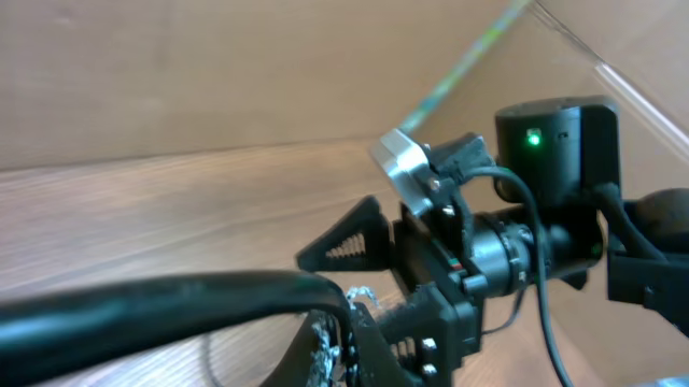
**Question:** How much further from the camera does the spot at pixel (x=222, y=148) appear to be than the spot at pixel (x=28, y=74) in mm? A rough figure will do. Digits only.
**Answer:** 278

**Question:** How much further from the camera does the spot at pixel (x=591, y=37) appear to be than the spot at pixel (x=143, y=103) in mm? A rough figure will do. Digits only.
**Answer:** 234

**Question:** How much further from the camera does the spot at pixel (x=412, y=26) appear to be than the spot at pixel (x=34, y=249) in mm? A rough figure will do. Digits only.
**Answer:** 249

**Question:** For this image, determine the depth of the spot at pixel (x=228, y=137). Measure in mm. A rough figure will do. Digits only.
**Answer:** 639

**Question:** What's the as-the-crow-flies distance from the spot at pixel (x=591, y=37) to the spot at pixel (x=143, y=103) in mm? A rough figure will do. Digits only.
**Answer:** 849

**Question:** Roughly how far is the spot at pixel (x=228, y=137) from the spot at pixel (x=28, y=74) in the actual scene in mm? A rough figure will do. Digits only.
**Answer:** 294

